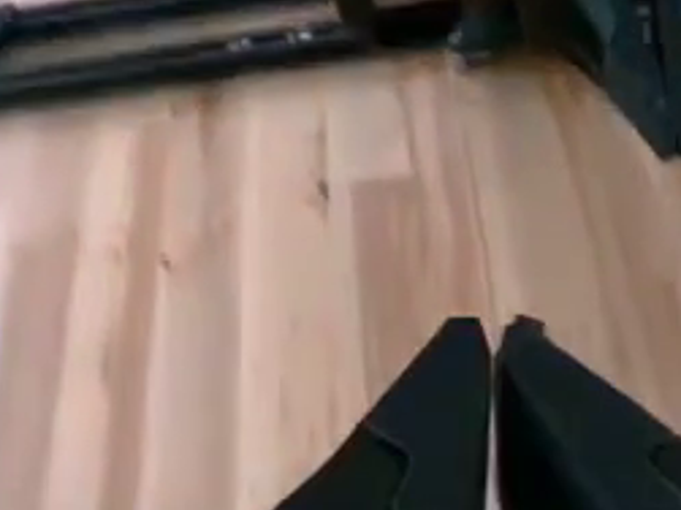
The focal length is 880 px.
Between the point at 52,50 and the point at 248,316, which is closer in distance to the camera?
the point at 248,316

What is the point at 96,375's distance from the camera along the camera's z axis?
453 mm

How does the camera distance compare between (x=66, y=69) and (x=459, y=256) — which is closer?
(x=459, y=256)

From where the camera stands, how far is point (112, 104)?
55.8 centimetres

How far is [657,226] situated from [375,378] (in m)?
0.165

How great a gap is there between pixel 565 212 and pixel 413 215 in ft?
0.266

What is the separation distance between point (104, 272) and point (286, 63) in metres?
0.170

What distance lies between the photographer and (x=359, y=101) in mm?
524

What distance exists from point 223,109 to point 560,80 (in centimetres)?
20.4

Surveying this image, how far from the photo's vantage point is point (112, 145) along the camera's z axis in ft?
1.770

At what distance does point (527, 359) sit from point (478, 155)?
0.408 metres

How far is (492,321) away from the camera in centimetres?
43.2

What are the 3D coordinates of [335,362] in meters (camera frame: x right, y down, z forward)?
(-0.002, 0.052, 0.437)

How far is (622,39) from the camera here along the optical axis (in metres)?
0.258

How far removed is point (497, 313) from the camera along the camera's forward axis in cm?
43.3

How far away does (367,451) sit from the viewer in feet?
0.232

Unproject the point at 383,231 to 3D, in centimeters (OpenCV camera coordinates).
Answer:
(2.4, -1.3, 47.2)

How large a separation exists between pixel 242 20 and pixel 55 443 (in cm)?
28.0

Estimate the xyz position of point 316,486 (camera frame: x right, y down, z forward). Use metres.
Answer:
(-0.002, 0.017, 0.066)

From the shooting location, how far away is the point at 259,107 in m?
0.536

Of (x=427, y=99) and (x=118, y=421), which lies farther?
(x=427, y=99)
